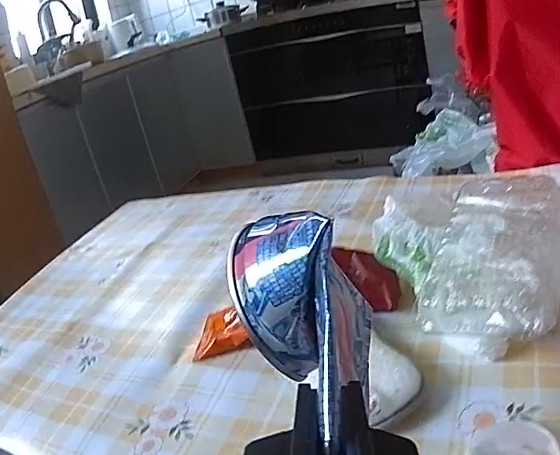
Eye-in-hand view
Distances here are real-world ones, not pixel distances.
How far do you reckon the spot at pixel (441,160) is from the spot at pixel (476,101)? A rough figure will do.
1 ft

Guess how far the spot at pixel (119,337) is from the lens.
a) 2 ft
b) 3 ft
a

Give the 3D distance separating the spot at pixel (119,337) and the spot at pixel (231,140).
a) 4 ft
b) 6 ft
b

